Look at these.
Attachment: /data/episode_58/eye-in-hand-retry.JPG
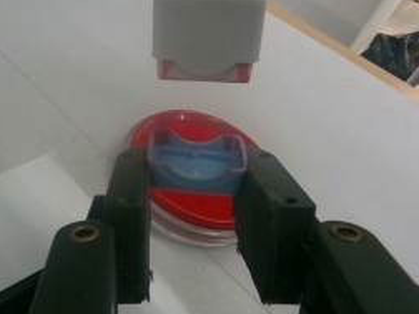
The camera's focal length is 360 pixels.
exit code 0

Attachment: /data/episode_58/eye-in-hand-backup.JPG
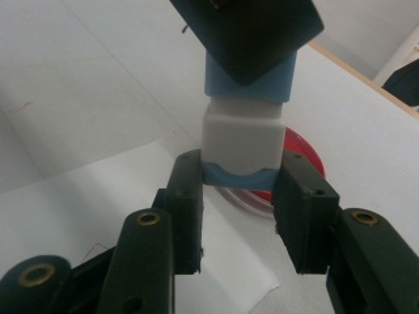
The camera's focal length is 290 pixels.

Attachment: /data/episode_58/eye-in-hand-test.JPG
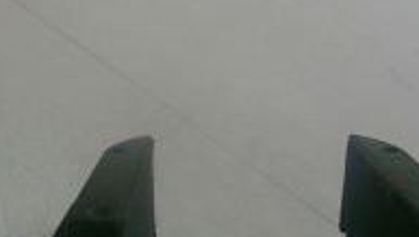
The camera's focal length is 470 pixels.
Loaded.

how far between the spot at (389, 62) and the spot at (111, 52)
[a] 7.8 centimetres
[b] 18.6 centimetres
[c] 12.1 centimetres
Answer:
[c]
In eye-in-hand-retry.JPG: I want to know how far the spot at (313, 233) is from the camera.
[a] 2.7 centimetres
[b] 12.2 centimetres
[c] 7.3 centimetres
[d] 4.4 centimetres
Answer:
[c]
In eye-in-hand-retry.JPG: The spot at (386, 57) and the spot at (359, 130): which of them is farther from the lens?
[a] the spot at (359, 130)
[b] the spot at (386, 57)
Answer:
[b]
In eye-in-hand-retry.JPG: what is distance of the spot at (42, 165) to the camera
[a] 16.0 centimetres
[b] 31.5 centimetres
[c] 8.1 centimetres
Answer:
[a]
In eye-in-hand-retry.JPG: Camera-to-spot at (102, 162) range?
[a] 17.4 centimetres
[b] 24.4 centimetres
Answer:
[a]
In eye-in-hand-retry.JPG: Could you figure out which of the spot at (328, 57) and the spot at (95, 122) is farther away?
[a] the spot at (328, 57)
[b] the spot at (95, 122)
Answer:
[a]
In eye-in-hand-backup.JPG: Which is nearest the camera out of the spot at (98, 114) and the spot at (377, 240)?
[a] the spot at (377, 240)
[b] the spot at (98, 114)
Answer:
[a]
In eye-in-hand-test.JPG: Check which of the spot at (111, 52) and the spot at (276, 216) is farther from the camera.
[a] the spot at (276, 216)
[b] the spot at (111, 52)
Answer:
[b]
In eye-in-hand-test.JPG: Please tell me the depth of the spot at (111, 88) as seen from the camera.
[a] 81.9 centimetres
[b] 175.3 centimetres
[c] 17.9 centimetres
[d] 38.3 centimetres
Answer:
[c]
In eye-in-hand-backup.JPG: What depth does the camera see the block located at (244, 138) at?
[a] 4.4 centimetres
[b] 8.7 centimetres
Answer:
[b]
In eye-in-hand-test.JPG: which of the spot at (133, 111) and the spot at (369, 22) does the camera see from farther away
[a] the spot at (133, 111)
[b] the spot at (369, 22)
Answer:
[b]
